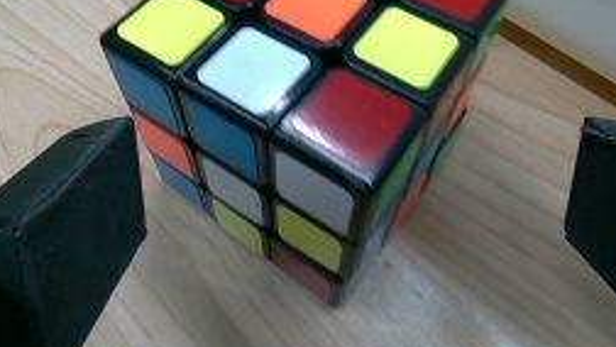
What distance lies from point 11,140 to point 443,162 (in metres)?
0.12

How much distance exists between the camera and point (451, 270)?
0.425 feet

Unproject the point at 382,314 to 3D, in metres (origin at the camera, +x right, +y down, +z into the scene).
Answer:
(0.017, 0.032, 0.124)

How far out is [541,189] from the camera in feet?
0.46

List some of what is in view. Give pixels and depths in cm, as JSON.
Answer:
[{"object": "cube", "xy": [309, 79], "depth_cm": 8.7}]

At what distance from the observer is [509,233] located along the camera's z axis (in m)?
0.13

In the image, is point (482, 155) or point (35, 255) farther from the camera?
point (482, 155)

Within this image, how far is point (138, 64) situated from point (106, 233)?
0.096ft

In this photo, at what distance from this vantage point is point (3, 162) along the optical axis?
0.14 meters

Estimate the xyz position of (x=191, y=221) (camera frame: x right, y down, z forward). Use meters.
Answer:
(-0.029, 0.012, 0.135)

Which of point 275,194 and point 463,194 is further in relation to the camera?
point 463,194

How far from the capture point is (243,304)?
4.94 inches

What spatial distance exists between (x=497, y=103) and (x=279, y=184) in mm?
90

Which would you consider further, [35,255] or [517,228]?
[517,228]

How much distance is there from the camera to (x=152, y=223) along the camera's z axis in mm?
135

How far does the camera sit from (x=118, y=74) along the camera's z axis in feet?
0.32

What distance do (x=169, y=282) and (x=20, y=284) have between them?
6.5cm

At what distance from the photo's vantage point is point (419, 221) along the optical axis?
136mm
